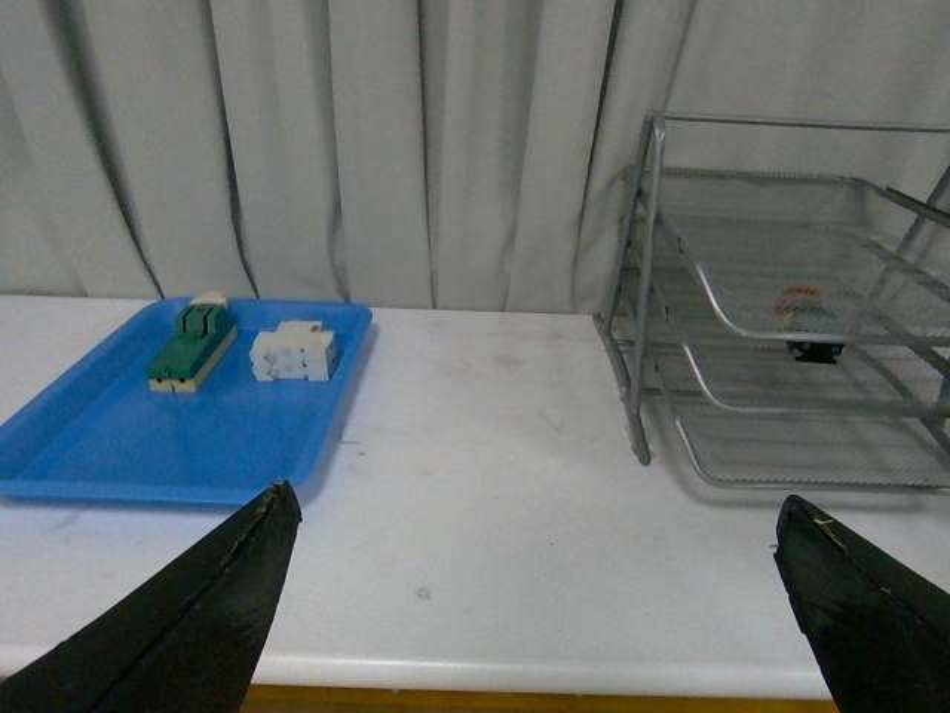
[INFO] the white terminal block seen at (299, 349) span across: 83 mm.
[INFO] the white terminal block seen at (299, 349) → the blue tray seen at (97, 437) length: 190 mm.
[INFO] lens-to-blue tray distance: 516 mm.
